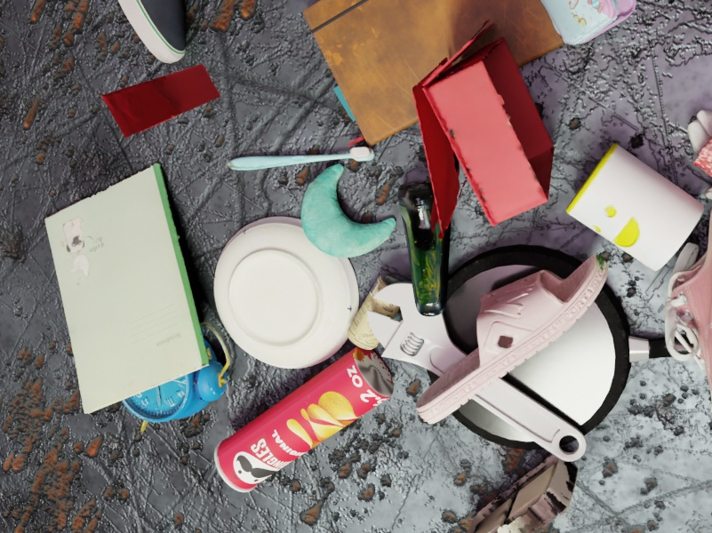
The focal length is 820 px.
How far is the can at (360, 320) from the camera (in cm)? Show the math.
Edges: (389, 279), (350, 342)
Physical span across the line of sight ≈ 8.3 cm
Apparent span = √((389 − 350)² + (342 − 279)²) = 74 px
Depth = focal length × physical span ÷ apparent span = 820 × 8.3 ÷ 74 = 92.0 cm
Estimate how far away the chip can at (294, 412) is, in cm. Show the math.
Edges: (220, 477), (385, 364)
Physical span across the line of sight ≈ 23.0 cm
Apparent span = √((385 − 220)² + (477 − 364)²) = 200 px
Depth = focal length × physical span ÷ apparent span = 820 × 23.0 ÷ 200 = 94.3 cm
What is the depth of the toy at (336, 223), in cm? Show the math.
Edges: (309, 183), (374, 249)
Physical span across the line of sight ≈ 10.3 cm
Apparent span = √((374 − 309)² + (249 − 183)²) = 93 px
Depth = focal length × physical span ÷ apparent span = 820 × 10.3 ÷ 93 = 90.8 cm
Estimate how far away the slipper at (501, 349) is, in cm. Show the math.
Edges: (417, 401), (607, 267)
Physical span across the line of sight ≈ 22.9 cm
Apparent span = √((607 − 417)² + (401 − 267)²) = 232 px
Depth = focal length × physical span ÷ apparent span = 820 × 22.9 ÷ 232 = 80.9 cm
